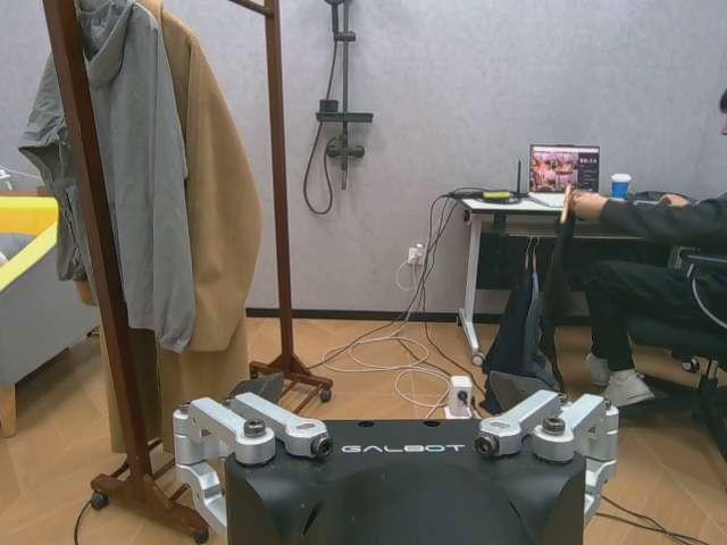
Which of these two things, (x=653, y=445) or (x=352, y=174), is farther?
(x=352, y=174)

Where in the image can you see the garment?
(533, 329)

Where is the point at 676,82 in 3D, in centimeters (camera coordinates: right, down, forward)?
(152.1, -96.5, 217.8)

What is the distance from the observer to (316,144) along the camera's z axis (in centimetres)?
230.3

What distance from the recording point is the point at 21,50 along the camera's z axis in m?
2.23

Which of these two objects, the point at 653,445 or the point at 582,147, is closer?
the point at 653,445

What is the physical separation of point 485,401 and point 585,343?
34.67 inches

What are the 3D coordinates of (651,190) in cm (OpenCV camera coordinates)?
(149.8, -46.7, 233.6)

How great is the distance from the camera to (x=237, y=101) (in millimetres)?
2258

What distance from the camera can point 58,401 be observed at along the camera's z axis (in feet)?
5.80

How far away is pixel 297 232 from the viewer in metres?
2.45

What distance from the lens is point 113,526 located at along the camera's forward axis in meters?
1.23

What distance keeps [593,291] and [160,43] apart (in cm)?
160.7

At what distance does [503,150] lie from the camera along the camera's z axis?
229.6cm

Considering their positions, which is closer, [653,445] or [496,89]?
[653,445]

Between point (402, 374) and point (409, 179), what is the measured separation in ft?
3.30

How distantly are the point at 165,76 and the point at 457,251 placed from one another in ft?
6.11

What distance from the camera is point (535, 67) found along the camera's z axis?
2.17 metres
